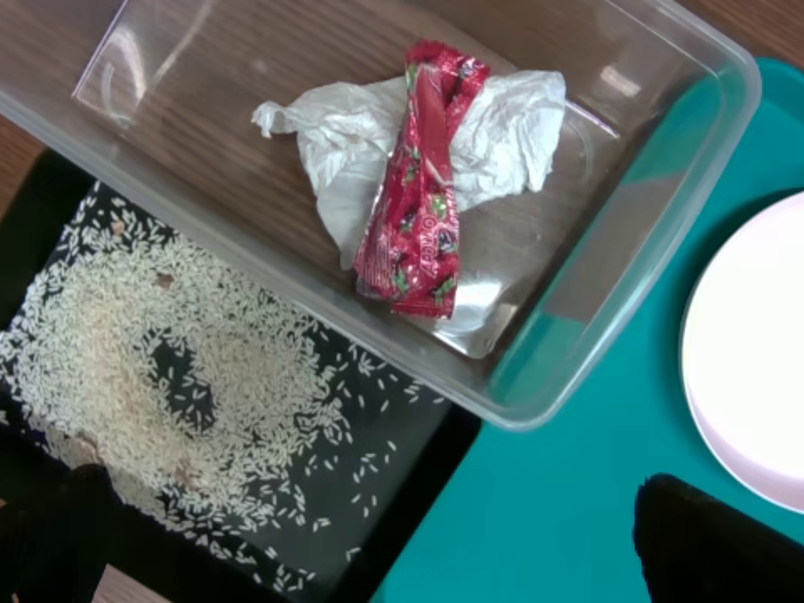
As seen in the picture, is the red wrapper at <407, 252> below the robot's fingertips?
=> No
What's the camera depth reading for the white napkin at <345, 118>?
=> 260 millimeters
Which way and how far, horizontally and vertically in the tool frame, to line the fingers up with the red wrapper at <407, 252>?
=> Right: 14 millimeters, down: 23 millimeters
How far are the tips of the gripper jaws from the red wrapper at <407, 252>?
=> 183 millimeters
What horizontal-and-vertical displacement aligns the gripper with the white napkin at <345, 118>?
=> Left: 16 millimeters, up: 38 millimeters
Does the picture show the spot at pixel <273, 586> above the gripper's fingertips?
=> No
